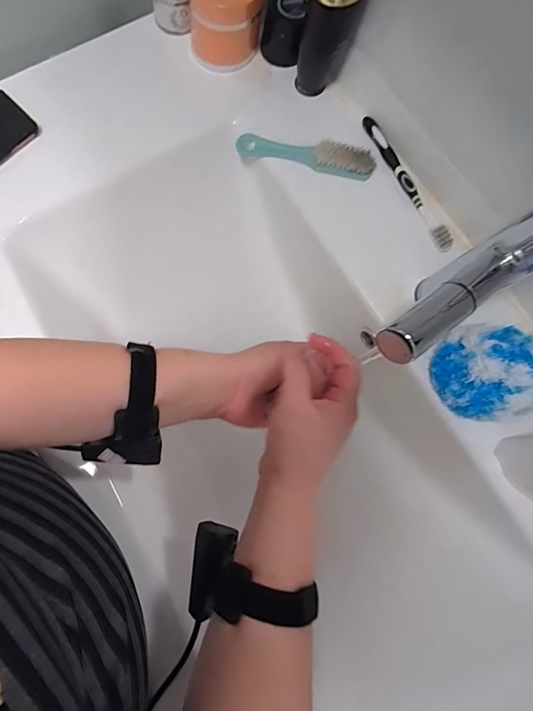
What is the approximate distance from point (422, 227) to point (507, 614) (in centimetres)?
39.4

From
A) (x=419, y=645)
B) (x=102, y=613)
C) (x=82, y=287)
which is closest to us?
(x=102, y=613)

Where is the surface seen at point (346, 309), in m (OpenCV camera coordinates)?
(0.088, -0.061, 0.531)

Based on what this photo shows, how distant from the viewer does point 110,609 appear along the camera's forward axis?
11.19 inches

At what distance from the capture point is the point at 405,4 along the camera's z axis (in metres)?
0.432

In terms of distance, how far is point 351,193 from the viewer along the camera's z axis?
1.616ft

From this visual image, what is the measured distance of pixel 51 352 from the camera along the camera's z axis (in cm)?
27.9

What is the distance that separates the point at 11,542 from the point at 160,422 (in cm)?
13.3

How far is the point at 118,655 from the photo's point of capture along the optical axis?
27.4 cm

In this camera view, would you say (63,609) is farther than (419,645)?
No

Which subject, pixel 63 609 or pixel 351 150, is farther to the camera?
pixel 351 150

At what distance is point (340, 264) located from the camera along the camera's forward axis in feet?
1.719

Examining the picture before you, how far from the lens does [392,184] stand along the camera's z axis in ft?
1.601

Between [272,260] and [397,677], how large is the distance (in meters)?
0.461

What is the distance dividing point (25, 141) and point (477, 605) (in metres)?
0.710

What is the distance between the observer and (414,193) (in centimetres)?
49.0

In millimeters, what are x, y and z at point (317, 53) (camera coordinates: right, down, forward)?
(50, -349, 472)

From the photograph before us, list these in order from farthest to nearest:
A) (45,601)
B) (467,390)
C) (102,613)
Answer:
(467,390) > (102,613) > (45,601)

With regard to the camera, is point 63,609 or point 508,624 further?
point 508,624

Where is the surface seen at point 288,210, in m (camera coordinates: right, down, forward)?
(0.018, -0.184, 0.515)

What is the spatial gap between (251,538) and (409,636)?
0.859 ft

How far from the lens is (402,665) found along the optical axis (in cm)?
45.1

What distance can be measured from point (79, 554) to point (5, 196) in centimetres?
47.9
